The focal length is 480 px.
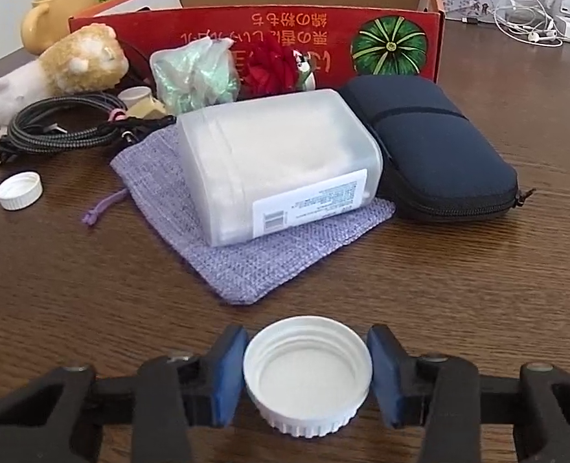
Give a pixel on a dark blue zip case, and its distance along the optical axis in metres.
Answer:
(437,149), 0.231 metres

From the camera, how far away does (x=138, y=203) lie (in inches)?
9.72

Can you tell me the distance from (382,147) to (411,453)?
15.3cm

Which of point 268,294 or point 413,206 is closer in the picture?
point 268,294

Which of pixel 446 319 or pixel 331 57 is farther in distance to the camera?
pixel 331 57

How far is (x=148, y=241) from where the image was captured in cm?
23.1

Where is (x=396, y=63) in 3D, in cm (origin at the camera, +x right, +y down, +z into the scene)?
(8.4, -12.9, 34.7)

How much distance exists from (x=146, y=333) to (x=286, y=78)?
19.6 cm

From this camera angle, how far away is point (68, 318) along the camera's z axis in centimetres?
19.1

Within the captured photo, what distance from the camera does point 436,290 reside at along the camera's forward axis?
195 mm

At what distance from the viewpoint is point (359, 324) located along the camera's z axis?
184mm

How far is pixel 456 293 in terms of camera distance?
0.633 ft

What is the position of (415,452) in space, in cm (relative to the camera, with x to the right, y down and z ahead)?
(4.0, 7.0, 13.6)

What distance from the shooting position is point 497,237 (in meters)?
0.221

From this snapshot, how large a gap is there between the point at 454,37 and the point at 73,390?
562 mm

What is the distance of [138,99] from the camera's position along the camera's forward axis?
1.190 ft

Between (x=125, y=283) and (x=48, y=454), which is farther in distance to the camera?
(x=125, y=283)

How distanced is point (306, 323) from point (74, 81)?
27.7 centimetres
